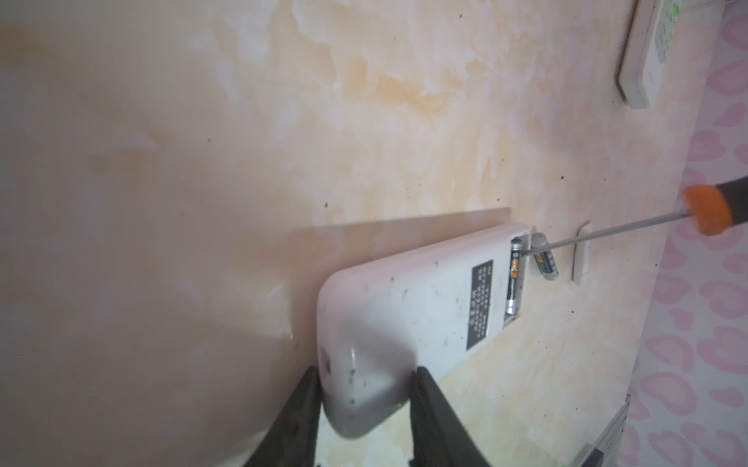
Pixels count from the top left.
**Question:** Would the horizontal pixel coordinate of the centre be larger than that of the white remote control at [643, 69]?
**Answer:** no

**Question:** Seen by the camera, which item is not farther right, the battery at [512, 304] or the white remote control at [643, 69]?
**Answer:** the battery

